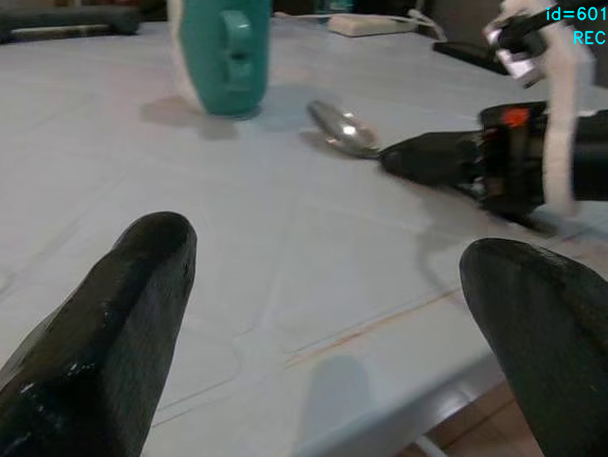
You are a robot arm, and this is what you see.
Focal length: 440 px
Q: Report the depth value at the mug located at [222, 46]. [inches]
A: 12.4 inches.
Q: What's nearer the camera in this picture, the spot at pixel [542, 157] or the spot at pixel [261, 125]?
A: The spot at pixel [542, 157].
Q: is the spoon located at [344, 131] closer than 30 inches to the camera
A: Yes.
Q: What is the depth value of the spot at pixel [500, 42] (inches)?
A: 8.6 inches.
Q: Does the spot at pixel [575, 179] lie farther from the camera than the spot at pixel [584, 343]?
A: Yes.
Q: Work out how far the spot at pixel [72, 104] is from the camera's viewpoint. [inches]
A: 14.9 inches.
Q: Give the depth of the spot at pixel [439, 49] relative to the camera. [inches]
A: 27.8 inches.
